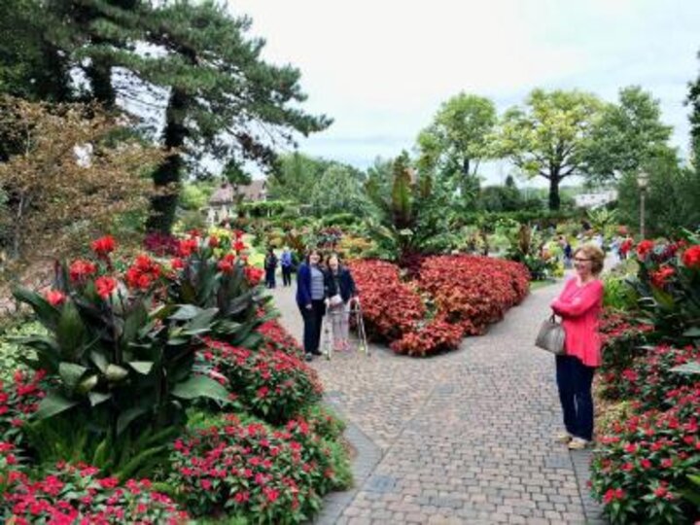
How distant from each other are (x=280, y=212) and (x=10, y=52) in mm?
37945

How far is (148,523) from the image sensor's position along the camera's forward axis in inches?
137

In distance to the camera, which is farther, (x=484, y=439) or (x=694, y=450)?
(x=484, y=439)

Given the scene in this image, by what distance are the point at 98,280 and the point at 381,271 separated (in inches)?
353

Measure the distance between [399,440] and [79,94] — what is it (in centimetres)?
1656

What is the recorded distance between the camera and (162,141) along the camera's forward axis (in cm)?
2003

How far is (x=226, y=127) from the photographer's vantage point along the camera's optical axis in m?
17.7

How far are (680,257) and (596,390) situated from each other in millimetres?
1842

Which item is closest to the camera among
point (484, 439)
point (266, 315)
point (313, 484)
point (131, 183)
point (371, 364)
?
point (313, 484)

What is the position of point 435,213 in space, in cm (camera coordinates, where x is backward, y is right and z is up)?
(-1463, 200, 116)

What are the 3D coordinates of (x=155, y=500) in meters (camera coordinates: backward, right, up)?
(-3.72, -1.17, -1.42)

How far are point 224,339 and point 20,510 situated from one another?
11.2ft

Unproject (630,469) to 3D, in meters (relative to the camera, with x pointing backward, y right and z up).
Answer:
(-3.90, 1.76, -1.30)

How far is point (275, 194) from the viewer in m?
79.1

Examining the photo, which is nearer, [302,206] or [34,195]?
[34,195]

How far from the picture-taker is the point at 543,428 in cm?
628

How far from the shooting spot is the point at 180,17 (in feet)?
55.8

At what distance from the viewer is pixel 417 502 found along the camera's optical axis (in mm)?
4555

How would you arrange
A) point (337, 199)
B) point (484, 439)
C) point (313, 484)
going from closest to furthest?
point (313, 484) → point (484, 439) → point (337, 199)

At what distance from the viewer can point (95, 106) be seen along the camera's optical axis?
42.3 ft

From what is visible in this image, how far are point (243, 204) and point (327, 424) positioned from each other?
2024 inches

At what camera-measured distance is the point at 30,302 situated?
15.0 feet

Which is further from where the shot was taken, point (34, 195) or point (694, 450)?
point (34, 195)
